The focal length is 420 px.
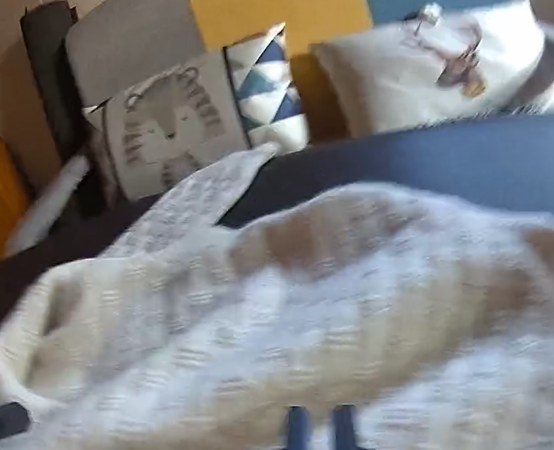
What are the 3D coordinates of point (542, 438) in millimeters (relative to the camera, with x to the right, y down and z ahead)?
(119, 90, 141)

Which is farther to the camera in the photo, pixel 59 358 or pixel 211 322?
pixel 59 358

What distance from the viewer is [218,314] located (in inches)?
10.41

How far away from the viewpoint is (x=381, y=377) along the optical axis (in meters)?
0.20

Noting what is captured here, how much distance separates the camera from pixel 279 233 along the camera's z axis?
0.32 meters

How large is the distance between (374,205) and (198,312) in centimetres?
15.1

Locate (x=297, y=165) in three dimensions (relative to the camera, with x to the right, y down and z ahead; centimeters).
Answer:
(2.3, -6.9, 48.1)

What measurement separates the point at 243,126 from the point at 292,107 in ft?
0.37

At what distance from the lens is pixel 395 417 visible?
0.17 m

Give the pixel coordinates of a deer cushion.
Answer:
(443, 55)

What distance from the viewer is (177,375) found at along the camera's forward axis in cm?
21.5

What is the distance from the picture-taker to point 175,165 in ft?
2.94

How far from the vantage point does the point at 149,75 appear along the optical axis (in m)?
0.95

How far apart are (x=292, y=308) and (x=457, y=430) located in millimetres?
121

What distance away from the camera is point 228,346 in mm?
232

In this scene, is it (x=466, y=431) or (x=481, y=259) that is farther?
(x=481, y=259)

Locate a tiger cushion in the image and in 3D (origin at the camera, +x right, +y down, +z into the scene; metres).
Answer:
(171,129), at (-0.229, -0.215, 0.885)

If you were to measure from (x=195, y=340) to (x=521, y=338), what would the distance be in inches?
7.28
